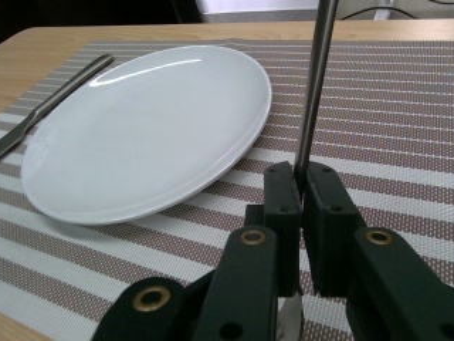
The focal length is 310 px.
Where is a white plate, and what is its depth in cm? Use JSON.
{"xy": [151, 131], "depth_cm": 24.7}
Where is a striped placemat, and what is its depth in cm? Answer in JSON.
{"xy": [54, 267], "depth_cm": 18.4}
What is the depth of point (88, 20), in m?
1.308
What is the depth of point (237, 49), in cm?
31.6
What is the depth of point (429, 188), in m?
0.173
